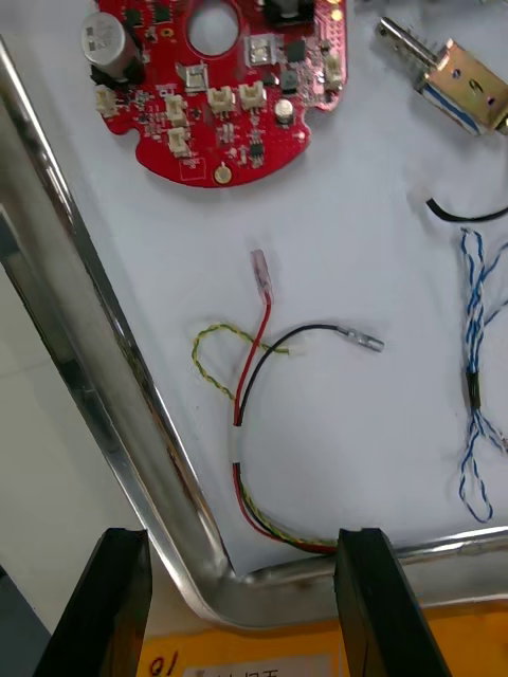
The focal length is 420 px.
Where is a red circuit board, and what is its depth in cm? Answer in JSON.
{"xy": [166, 50], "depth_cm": 14.7}
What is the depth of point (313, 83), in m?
0.142
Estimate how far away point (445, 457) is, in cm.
20.5
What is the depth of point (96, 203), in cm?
17.8
